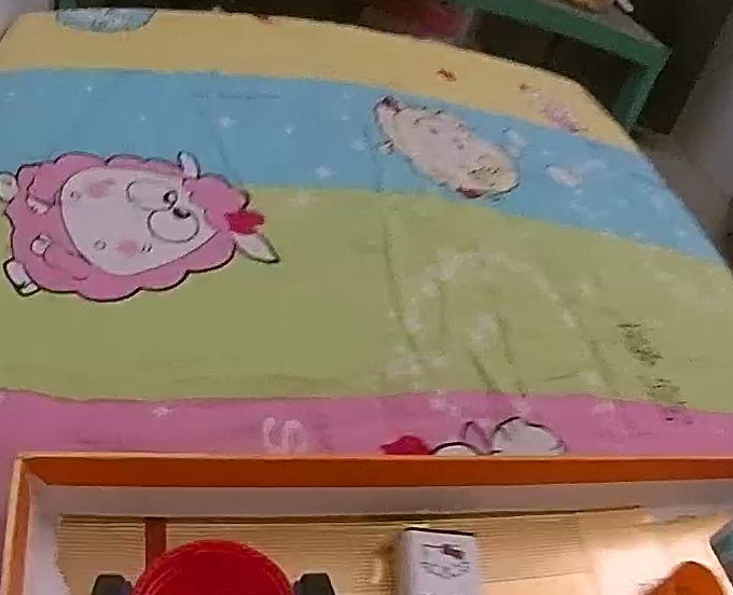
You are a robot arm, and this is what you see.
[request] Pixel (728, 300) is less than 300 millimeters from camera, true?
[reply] No
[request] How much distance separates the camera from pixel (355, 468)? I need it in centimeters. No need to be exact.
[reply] Approx. 18 centimeters
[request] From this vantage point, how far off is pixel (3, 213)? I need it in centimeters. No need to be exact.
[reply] Approx. 26 centimeters
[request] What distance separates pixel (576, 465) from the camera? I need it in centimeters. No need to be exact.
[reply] Approx. 21 centimeters
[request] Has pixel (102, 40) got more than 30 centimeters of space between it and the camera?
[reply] Yes
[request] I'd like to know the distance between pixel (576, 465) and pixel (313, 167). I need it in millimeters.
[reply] Approx. 205 millimeters
